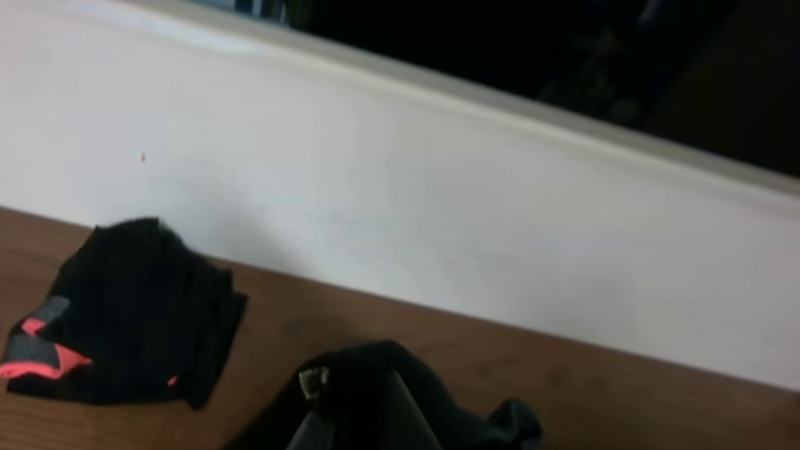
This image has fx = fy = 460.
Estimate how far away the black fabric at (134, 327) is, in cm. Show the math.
True span ≈ 22.5 cm
Endpoints: (49, 290), (221, 365)
Span in pixels = √((221 − 49)² + (365 − 290)²) = 188 px
Distance from the camera = focal length × true span / span in pixels = 460 × 22.5 / 188 = 55.1 cm
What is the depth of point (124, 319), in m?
0.526
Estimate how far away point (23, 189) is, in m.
0.690
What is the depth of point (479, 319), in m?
0.812
